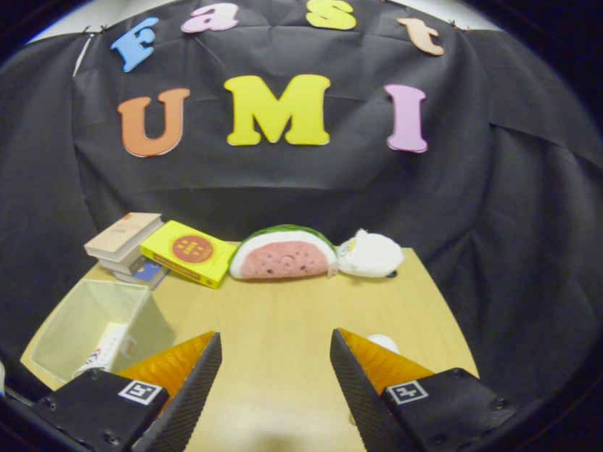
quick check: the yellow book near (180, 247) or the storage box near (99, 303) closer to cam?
The storage box.
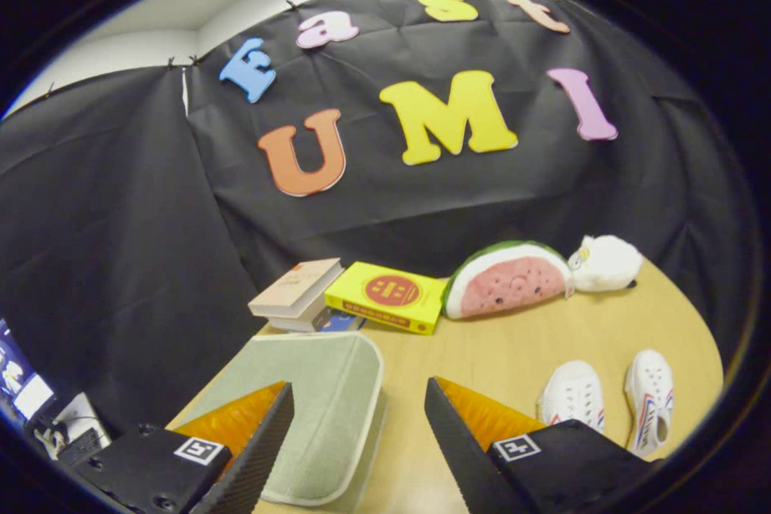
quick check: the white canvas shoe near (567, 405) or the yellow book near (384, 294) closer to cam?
The white canvas shoe.
